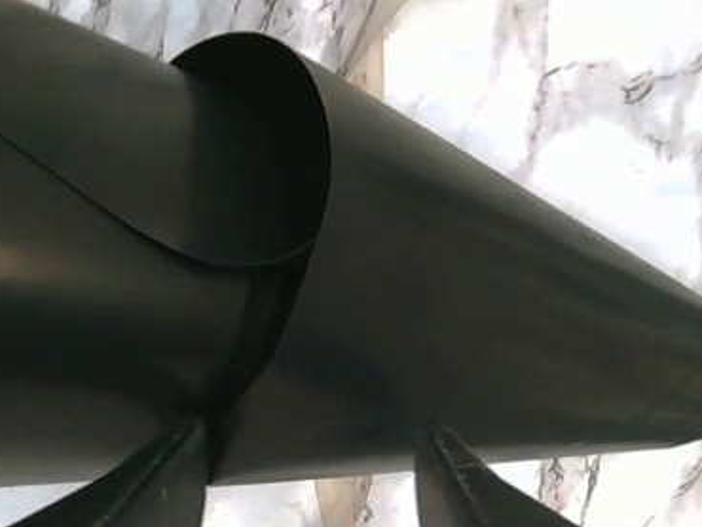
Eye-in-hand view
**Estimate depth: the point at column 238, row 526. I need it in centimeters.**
23.1

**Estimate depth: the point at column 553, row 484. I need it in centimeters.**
27.6

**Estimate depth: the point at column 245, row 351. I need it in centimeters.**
14.1

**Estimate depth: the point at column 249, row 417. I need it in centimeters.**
14.4

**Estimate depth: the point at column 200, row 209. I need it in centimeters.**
13.6

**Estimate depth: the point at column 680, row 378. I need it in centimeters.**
23.3

